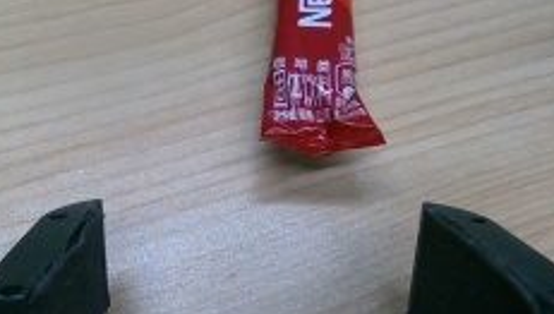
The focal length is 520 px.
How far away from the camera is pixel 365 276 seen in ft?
0.378

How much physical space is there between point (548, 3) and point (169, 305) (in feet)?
0.483

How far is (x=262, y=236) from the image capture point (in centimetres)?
11.7

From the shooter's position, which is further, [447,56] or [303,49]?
[447,56]

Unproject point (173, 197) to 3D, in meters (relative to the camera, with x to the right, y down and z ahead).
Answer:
(-0.024, 0.010, 0.120)

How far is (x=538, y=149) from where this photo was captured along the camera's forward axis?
0.141m

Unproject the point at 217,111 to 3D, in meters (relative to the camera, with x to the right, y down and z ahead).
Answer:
(-0.016, -0.012, 0.136)

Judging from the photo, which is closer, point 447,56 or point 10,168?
point 10,168

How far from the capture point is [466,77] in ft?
0.503

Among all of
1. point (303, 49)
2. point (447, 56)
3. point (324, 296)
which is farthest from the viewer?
point (447, 56)

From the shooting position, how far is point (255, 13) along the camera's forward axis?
15.9cm

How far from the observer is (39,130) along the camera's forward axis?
4.95 inches

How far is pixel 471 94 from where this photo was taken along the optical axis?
150 mm

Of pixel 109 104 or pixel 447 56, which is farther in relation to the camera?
pixel 447 56

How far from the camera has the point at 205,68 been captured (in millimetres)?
144

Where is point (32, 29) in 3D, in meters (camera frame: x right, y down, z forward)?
(-0.070, -0.037, 0.145)

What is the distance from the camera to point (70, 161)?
12.2cm

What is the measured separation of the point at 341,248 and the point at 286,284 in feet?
0.052

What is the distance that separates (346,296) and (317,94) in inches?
1.80

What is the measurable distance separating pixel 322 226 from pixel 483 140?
5.1 cm

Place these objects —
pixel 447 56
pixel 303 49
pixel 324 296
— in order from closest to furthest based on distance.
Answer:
pixel 324 296
pixel 303 49
pixel 447 56

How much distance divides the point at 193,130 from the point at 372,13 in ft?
0.227
